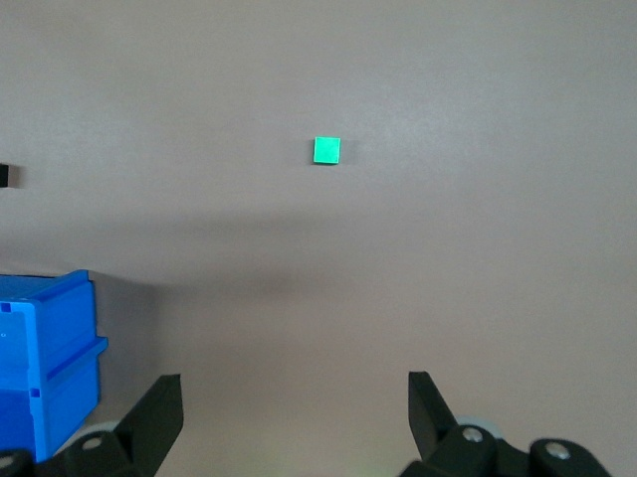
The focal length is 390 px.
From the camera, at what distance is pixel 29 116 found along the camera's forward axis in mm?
580

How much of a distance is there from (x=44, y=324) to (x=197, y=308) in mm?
204

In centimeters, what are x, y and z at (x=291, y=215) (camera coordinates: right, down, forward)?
(-4.5, -3.8, 58.7)

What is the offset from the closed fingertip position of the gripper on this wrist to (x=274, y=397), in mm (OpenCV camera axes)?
(-68, 204, 480)

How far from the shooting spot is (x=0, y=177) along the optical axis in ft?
1.916

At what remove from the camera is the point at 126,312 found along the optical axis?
0.631 meters

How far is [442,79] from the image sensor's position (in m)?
0.539

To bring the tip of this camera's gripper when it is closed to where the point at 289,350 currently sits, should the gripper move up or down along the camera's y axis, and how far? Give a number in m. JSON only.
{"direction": "down", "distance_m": 0.120}

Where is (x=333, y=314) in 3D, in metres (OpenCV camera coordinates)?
(0.021, 0.118, 0.612)

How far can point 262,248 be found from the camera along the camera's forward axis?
0.599 m

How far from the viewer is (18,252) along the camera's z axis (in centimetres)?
62.2

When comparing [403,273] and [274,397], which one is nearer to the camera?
[403,273]

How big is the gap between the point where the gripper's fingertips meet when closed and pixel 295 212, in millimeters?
435

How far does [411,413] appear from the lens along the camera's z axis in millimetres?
146

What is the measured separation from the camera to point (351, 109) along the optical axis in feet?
1.815

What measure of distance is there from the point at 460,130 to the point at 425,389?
496 mm

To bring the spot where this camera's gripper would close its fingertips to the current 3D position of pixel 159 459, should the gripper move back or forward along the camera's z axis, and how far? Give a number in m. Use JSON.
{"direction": "back", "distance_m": 0.036}

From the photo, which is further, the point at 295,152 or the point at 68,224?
the point at 68,224

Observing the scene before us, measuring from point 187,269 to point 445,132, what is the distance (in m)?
0.444

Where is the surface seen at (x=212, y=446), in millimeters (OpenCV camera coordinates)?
(-189, 362, 668)

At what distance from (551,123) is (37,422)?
81.7 centimetres

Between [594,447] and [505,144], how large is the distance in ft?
1.710

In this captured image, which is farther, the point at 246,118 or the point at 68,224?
the point at 68,224

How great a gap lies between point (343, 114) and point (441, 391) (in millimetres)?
464

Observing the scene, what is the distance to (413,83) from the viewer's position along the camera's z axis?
542 mm
